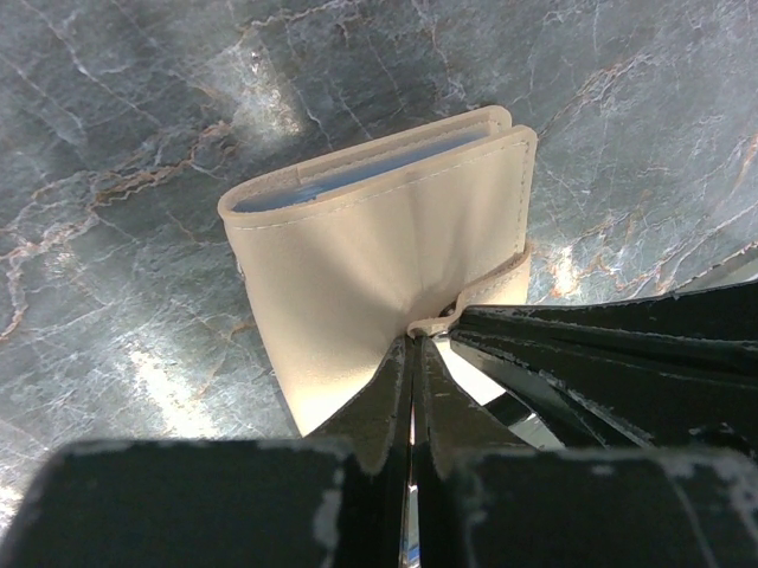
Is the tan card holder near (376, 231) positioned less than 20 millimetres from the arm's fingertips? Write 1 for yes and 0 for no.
0
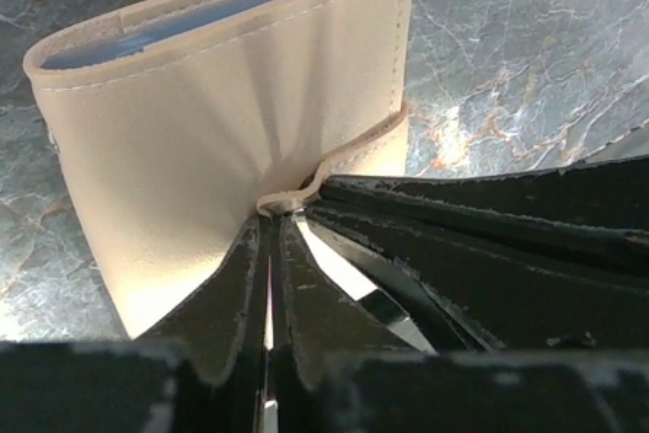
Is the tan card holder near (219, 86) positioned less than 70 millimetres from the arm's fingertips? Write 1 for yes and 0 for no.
1
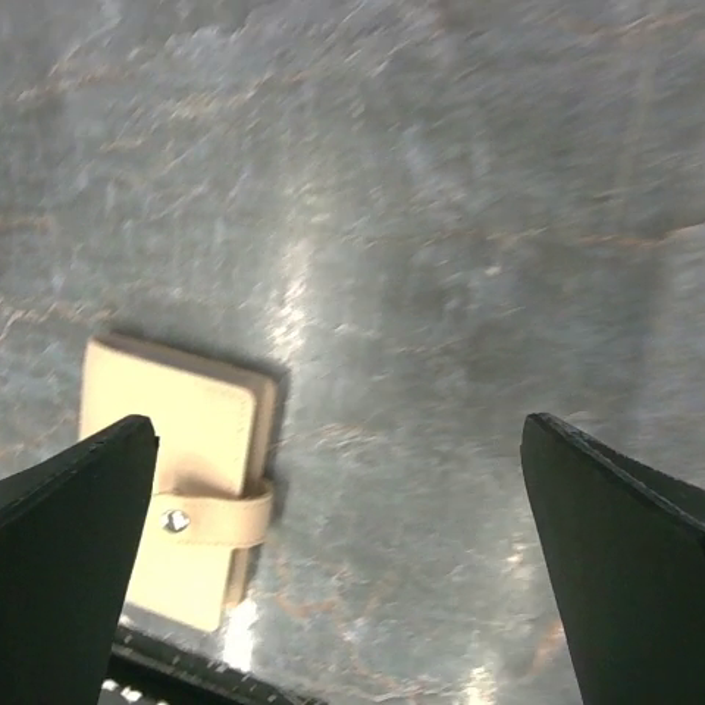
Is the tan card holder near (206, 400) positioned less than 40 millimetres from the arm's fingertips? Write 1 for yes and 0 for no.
0
